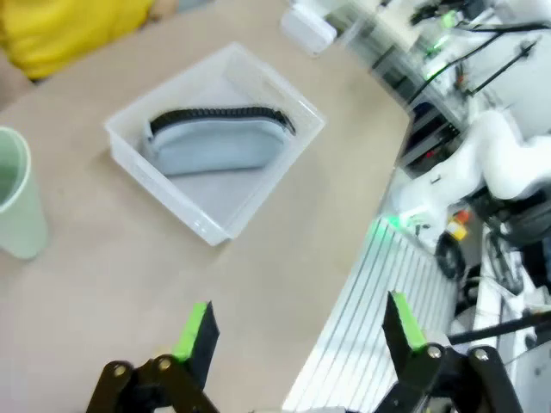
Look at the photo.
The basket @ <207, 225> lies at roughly 0.37 meters from the camera.
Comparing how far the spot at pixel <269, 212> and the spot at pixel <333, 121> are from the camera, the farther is the spot at pixel <333, 121>.
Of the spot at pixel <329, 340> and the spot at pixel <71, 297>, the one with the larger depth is the spot at pixel <329, 340>.
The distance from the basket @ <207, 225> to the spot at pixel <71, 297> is 0.19 meters.
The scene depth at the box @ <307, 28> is 0.68 meters.
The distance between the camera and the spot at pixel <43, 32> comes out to 0.35 meters.
